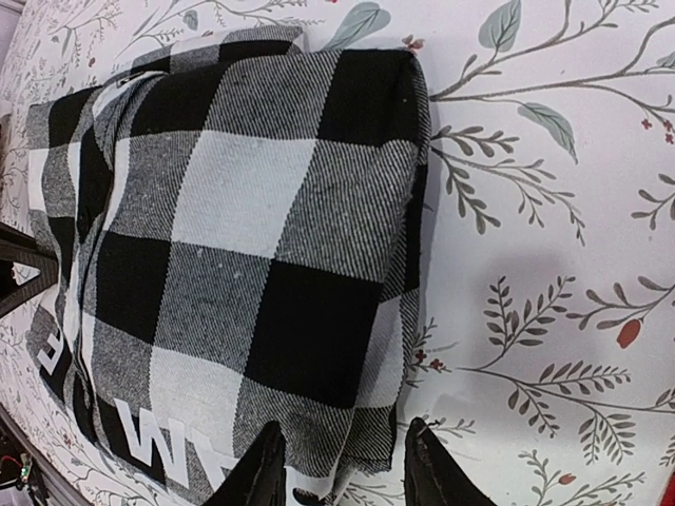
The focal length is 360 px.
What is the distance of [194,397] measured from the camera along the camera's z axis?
109 millimetres

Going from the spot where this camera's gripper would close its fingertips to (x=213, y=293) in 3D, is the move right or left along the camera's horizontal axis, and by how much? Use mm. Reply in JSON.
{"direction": "left", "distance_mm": 41}

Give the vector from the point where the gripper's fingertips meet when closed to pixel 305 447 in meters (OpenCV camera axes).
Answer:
(-0.012, 0.007, 0.005)

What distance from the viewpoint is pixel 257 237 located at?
10.5 centimetres

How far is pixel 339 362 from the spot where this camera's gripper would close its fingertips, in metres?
0.022

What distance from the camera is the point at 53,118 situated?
14.9 centimetres

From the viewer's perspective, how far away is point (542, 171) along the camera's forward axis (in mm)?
107

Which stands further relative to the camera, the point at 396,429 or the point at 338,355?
the point at 396,429

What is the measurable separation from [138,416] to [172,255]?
0.231 ft

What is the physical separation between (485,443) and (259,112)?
140 millimetres

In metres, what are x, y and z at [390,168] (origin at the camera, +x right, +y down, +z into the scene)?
(0.014, -0.023, 0.097)

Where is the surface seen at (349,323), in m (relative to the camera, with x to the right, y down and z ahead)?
(0.003, 0.020, 0.098)

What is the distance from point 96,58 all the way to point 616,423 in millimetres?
388

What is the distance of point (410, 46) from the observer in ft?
0.408

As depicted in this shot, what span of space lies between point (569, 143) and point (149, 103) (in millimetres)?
157

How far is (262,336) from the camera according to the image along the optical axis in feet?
0.335

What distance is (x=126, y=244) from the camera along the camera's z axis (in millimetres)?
119

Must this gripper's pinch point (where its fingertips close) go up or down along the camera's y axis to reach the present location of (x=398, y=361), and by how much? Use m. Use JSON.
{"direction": "up", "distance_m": 0.019}

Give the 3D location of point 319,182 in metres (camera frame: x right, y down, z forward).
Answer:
(-0.006, -0.019, 0.101)

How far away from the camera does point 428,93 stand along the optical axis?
4.80 inches

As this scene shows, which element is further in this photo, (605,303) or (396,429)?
(396,429)

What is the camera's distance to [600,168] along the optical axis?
0.099 m

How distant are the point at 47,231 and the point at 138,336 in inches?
4.94

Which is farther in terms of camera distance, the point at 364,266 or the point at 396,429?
the point at 396,429

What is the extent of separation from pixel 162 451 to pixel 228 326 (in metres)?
0.070
